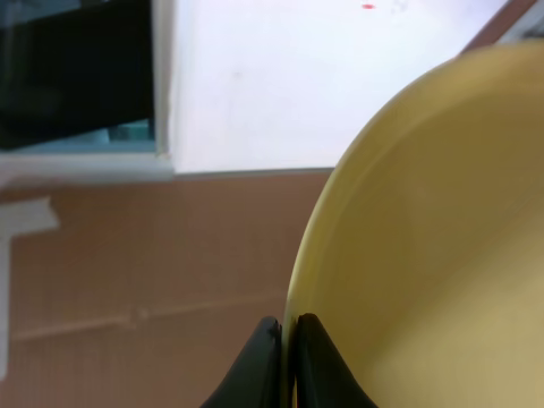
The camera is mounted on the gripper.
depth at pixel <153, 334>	52 centimetres
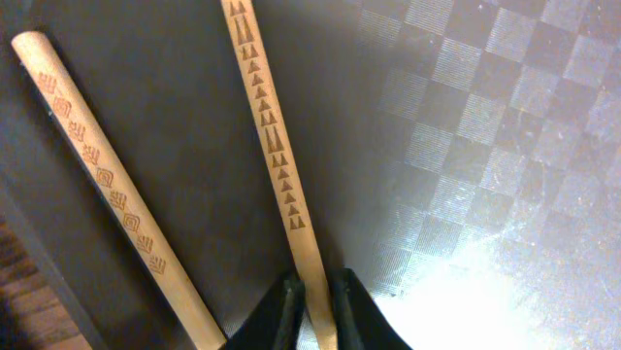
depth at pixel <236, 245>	9 centimetres
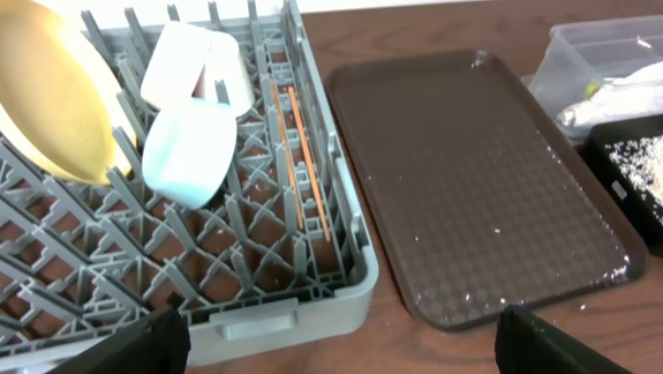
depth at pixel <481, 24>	67 centimetres
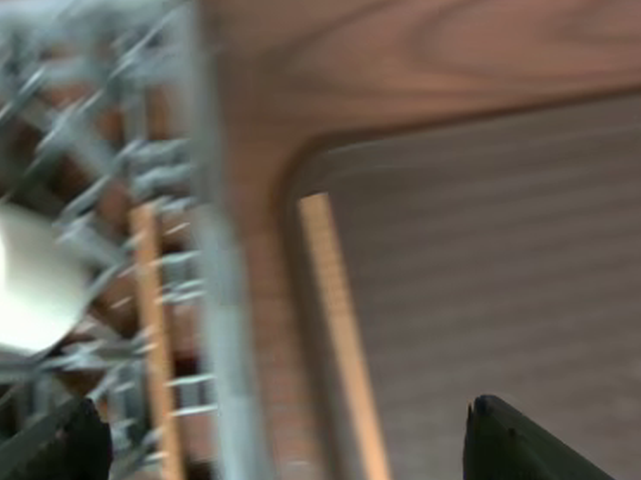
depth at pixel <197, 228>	23 centimetres
